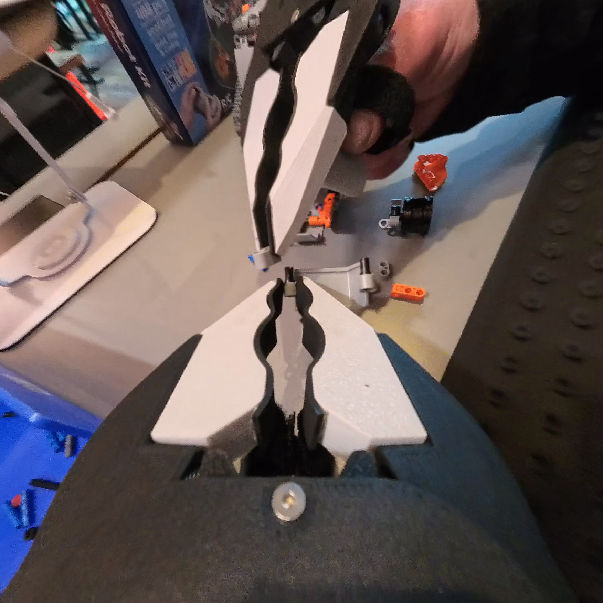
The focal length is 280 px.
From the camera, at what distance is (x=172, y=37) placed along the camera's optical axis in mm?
326

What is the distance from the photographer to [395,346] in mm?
90

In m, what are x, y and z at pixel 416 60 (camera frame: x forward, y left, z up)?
(0.144, -0.057, 0.119)

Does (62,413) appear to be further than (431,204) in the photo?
No

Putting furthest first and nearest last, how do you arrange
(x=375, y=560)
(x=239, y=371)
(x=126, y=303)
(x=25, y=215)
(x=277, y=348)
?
(x=25, y=215) → (x=126, y=303) → (x=277, y=348) → (x=239, y=371) → (x=375, y=560)

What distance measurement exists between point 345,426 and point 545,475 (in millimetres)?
134

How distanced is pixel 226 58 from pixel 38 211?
1.166 feet

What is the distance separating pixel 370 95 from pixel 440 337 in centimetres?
15.0

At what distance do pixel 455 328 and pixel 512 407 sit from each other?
6.0cm

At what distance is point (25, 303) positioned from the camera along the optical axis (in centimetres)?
30.0

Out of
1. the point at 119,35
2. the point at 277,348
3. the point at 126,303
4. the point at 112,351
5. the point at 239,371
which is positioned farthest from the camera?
the point at 119,35

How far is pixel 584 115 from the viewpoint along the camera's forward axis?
0.24 m

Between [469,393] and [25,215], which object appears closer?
[469,393]

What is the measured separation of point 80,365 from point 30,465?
0.08 metres

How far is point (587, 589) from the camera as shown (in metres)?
0.11

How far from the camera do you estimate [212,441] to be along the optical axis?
61mm

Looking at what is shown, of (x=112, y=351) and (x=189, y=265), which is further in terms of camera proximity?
(x=189, y=265)

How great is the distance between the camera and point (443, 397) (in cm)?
7.4

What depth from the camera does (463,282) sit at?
0.21m

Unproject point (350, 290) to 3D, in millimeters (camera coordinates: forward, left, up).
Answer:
(159, -27, 6)

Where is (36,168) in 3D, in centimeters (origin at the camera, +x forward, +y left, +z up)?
(110.3, 107.5, 53.3)

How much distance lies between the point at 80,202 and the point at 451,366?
0.45 m

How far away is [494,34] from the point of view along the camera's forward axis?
0.534 feet
